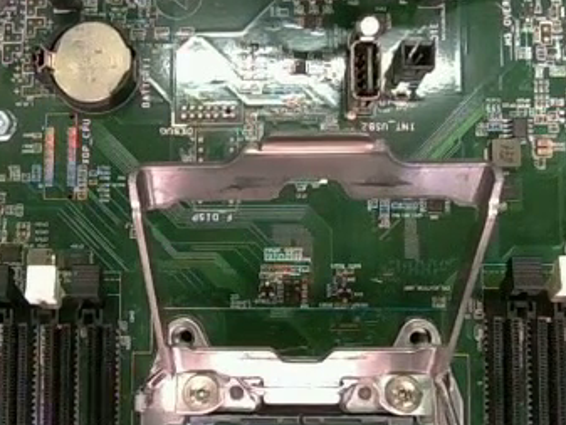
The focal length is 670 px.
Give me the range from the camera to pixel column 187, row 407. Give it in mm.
150 mm.
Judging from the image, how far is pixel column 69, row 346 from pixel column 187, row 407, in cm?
3.1 cm.
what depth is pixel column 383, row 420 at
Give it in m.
0.152 m.
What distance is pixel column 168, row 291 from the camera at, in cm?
15.9 cm.
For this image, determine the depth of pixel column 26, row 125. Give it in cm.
16.4 cm.
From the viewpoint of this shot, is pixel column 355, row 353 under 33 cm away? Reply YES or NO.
YES.
